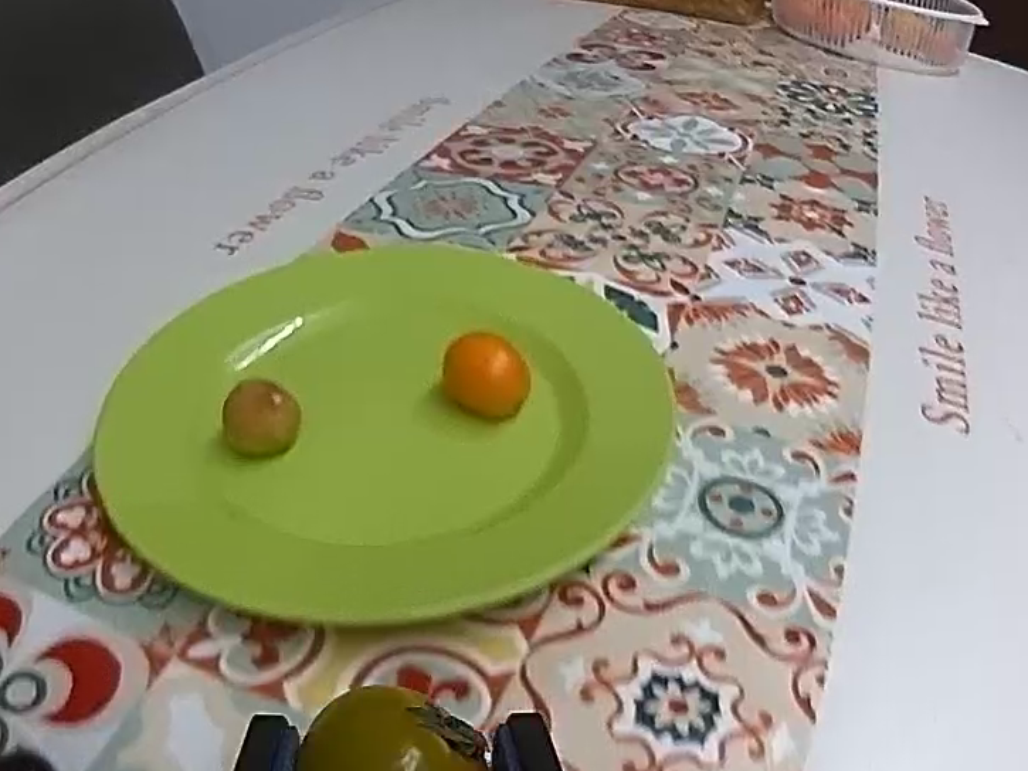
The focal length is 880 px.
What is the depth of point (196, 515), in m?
0.29
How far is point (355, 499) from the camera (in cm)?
30.8
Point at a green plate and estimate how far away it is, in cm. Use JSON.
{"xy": [401, 509], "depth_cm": 30.2}
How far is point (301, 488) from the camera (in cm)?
31.4
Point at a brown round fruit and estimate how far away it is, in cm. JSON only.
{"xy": [260, 420], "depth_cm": 31.4}
